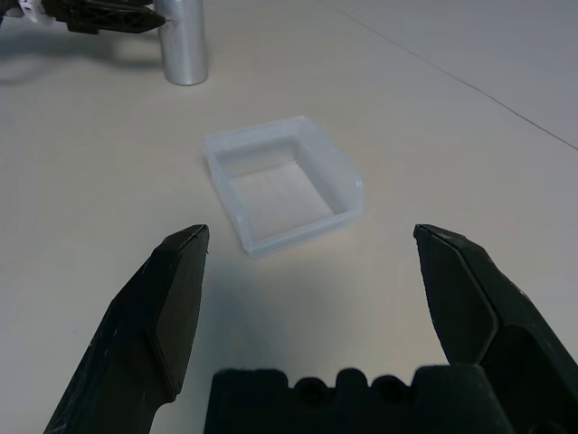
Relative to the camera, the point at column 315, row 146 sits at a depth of 34.0 cm.
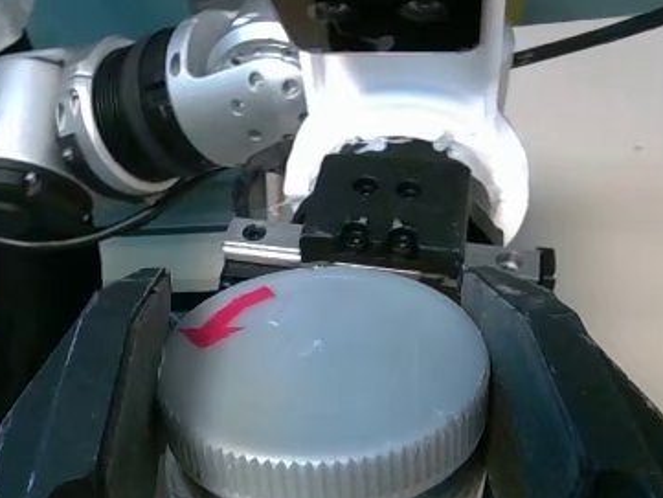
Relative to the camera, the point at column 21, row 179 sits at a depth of 30.3 cm.
